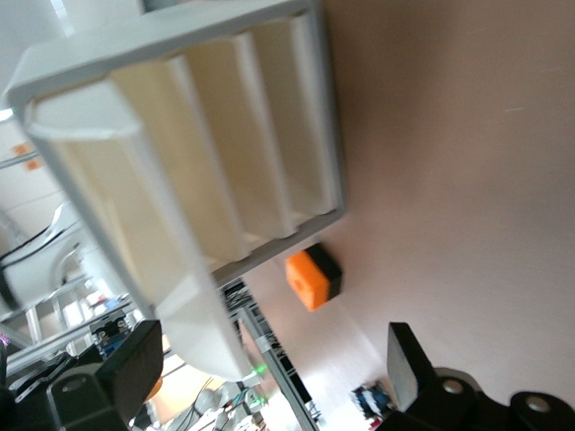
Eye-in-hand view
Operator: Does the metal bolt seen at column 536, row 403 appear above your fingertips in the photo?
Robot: no
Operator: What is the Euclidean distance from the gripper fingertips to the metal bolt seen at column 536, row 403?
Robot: 3.9 in
